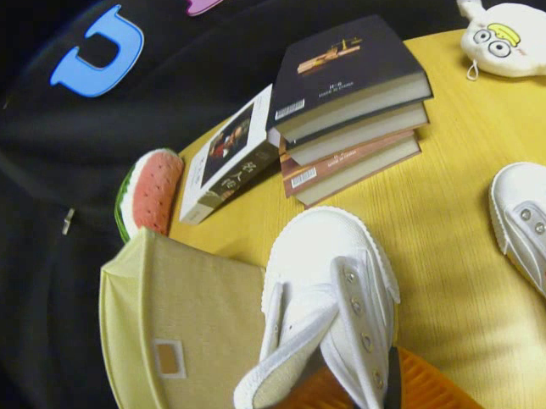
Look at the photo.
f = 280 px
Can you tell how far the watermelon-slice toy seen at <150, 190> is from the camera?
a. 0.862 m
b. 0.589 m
b
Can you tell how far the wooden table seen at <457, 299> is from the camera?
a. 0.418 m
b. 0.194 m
b
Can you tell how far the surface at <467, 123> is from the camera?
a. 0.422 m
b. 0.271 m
b
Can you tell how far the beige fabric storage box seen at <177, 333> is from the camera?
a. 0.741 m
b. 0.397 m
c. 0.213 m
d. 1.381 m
c
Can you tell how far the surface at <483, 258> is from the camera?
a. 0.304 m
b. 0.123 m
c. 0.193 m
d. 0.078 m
c
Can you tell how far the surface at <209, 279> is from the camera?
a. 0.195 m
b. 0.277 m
b
